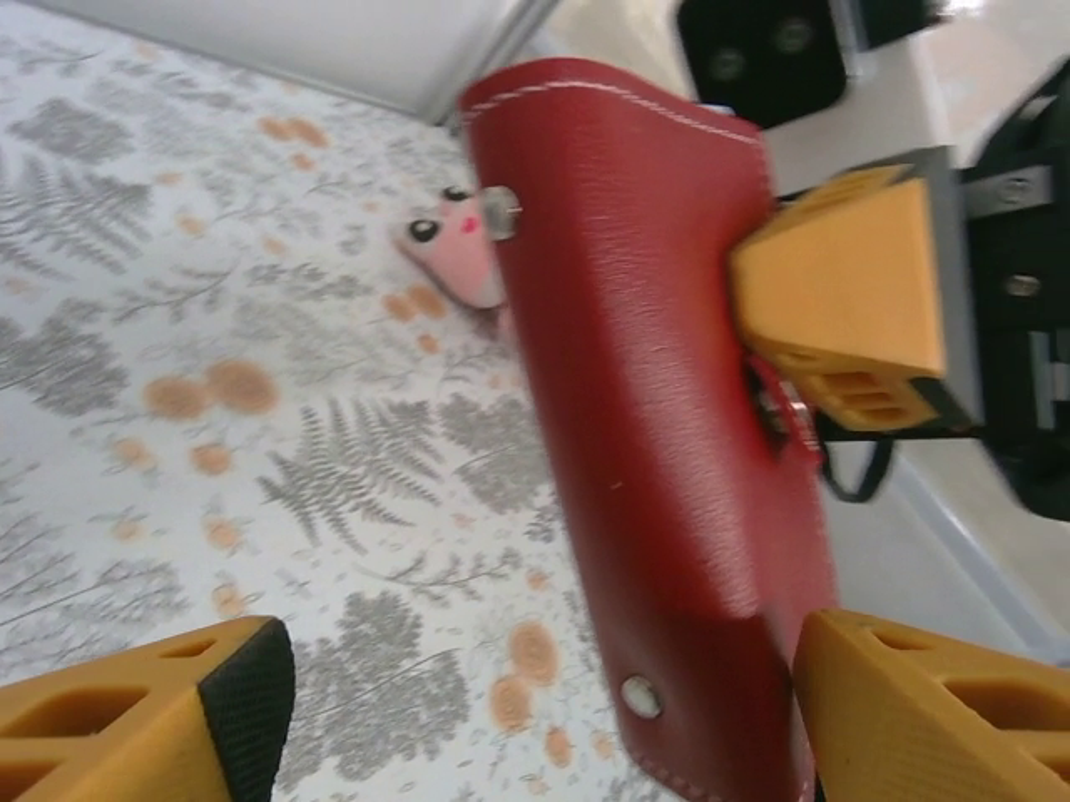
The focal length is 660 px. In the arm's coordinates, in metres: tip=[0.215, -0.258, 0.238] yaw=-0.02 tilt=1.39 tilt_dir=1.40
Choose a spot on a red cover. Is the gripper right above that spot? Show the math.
Red cover: at (692, 510)
Going straight down, the gripper lands: below the image
Offset right in the image ≈ 0.003 m
Offset up in the image ≈ 0.008 m
Image right, in the arm's axes = (cos(yaw), sin(yaw)) = (cos(-0.02), sin(-0.02)) = (1.000, -0.020)
Image up, in the arm's axes = (-sin(yaw), cos(yaw)) = (0.020, 1.000)
Move = offset right · image right + offset up · image up = 0.003 · (1.000, -0.020) + 0.008 · (0.020, 1.000) = (0.003, 0.008) m
Goal = tip + move = (0.215, -0.258) + (0.003, 0.008) = (0.218, -0.250) m
Length of the move = √(0.003² + 0.008²) = 0.009 m
Lined up (within 0.02 m)? 0.009 < 0.02, so yes
